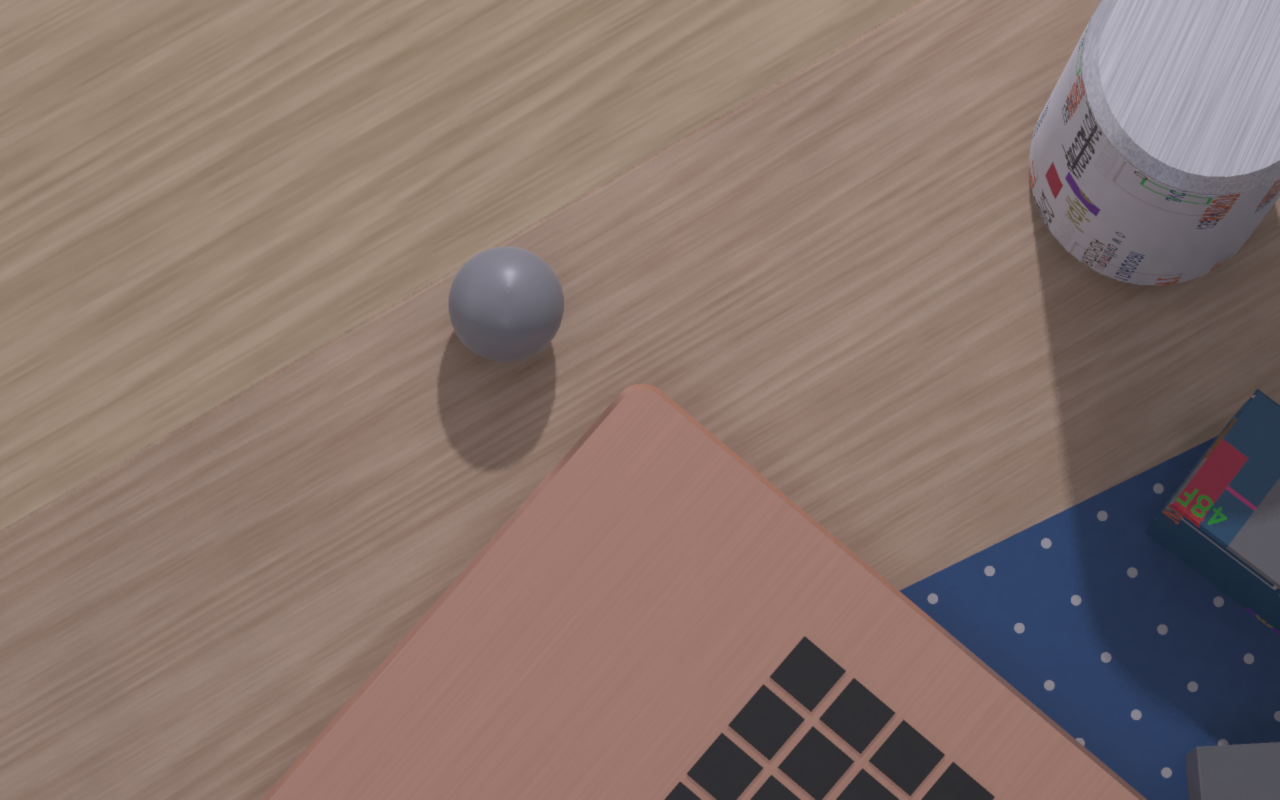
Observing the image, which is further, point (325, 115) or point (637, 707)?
point (325, 115)

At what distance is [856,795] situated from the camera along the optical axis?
1.290m

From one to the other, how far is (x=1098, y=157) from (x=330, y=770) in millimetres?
284

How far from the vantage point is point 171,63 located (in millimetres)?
2141

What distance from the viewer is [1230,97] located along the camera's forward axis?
4.087 feet

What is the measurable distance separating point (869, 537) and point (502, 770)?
13.3cm

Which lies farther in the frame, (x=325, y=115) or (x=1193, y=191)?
(x=325, y=115)

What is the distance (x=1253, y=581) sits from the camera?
1294 millimetres

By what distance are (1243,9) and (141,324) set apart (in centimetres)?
95.5

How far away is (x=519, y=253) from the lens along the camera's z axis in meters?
1.307

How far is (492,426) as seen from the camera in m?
1.323

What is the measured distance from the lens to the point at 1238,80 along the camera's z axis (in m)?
1.247

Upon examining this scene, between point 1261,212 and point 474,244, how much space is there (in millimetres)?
882

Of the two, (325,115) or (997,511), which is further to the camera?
(325,115)

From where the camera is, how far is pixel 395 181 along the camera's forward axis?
2.135 m

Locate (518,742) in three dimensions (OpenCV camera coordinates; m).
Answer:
(-0.035, 0.100, 1.288)

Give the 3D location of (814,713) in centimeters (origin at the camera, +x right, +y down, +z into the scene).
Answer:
(5.1, 9.2, 129.6)
